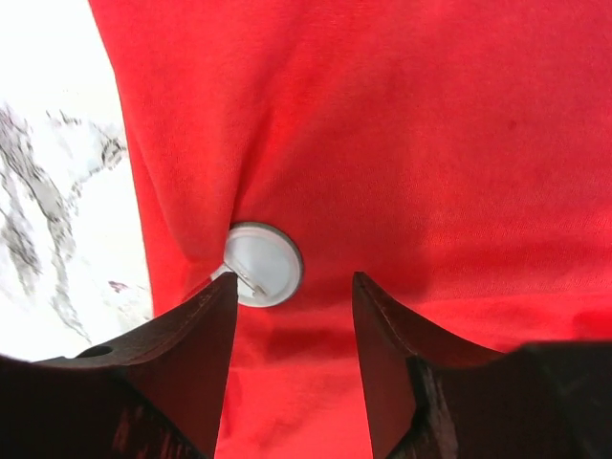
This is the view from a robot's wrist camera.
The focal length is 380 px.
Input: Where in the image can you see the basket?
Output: No basket in view.
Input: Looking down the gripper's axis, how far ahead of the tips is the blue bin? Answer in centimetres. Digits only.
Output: Not visible.
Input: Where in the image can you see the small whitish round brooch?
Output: (261, 265)
